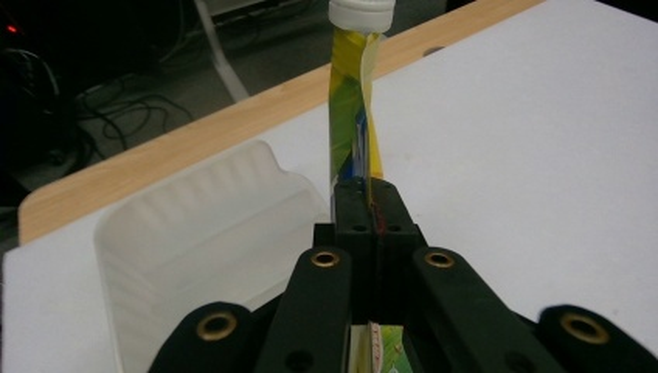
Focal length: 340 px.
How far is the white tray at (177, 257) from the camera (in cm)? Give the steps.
Actual size: about 17.8 cm
Edge pixels: (104, 305), (312, 184)
Apparent size = sqrt((312 - 104)^2 + (305 - 184)^2) = 241 px
Distance from the camera = focal length * actual size / apparent size = 340 * 17.8 / 241 = 25.1 cm
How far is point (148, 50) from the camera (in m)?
1.502
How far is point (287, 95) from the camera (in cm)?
45.0
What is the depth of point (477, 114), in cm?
37.2
